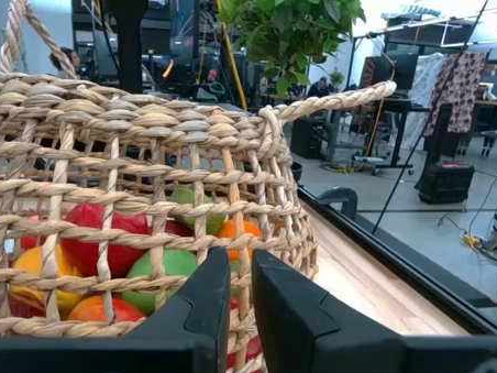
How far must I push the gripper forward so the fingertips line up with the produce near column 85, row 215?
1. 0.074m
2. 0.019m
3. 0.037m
1
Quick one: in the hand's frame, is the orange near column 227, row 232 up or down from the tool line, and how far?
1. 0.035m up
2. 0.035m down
2
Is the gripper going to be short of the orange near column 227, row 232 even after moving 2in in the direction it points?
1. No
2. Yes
2
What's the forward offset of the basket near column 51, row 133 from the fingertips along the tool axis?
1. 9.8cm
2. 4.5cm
1
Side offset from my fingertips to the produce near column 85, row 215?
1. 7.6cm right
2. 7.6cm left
2
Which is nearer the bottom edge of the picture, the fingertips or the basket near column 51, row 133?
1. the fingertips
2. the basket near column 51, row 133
1
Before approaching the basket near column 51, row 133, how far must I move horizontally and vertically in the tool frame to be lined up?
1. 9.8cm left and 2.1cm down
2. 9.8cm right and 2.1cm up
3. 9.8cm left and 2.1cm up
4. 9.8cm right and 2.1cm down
3
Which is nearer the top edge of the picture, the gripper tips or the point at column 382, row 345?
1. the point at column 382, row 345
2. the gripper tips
2
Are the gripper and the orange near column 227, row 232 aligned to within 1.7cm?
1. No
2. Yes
1
